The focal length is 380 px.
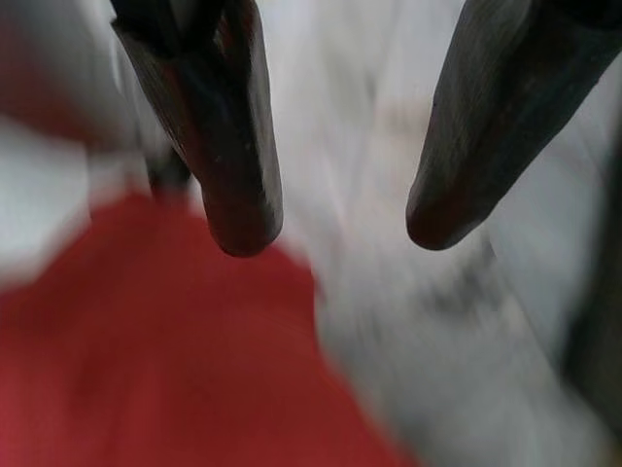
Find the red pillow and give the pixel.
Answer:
(146, 360)

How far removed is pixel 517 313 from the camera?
739mm

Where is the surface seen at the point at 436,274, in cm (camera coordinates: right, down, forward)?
(22.1, 6.6, 68.8)

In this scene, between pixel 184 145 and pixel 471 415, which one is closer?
pixel 184 145

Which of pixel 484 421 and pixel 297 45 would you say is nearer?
pixel 297 45

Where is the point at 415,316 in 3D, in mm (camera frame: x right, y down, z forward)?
(181, 140, 683)

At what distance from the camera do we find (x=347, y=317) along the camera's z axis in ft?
2.163

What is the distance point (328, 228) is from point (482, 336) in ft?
1.196

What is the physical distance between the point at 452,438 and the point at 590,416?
33.3 centimetres

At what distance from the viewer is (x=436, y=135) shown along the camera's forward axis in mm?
81

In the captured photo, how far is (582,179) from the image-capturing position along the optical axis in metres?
0.801

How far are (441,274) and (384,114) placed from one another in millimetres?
302

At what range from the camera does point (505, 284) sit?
726mm

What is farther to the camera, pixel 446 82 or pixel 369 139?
pixel 369 139

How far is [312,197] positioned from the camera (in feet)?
2.111

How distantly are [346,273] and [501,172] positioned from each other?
596mm

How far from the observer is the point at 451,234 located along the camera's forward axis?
9.0cm

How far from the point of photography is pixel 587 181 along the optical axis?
0.805 metres
